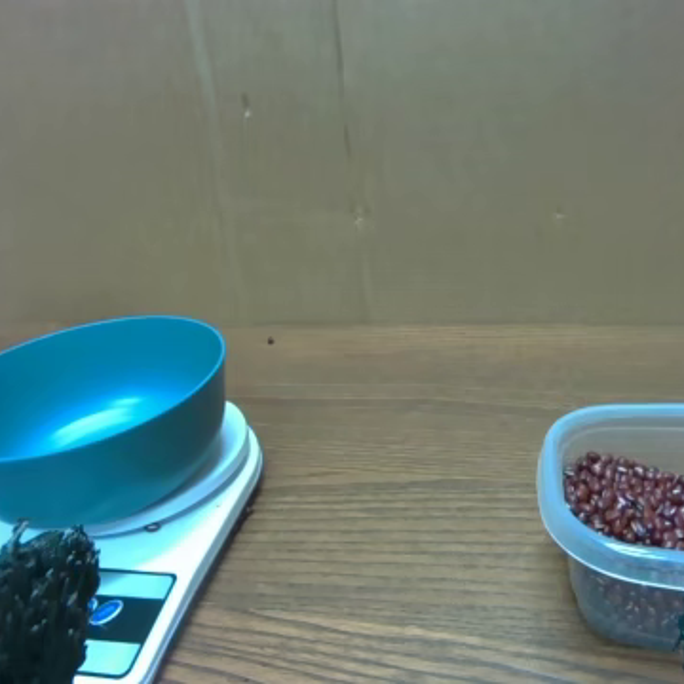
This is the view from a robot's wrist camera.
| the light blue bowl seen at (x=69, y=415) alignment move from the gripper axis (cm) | left by 22.8, then down by 15.0 |
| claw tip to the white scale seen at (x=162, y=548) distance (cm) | 28.7 |
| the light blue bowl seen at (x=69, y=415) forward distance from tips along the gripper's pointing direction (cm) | 28.6 |
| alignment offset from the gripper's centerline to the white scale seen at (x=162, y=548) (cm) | left by 13.2, then down by 17.4 |
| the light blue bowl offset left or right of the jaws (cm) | left by 22.8 |
